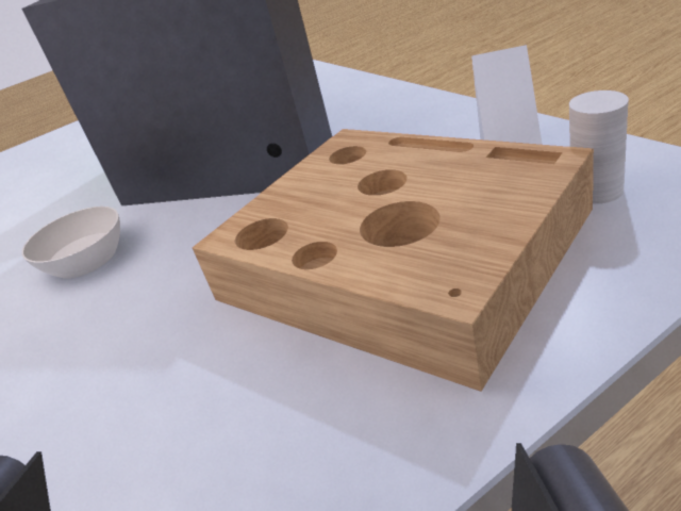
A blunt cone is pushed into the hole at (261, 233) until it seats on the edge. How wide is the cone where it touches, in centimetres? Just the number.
3.6
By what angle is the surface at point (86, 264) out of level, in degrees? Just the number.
59
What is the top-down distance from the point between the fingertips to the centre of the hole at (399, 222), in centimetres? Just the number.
24.2
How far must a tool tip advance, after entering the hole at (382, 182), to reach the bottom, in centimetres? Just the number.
1.6
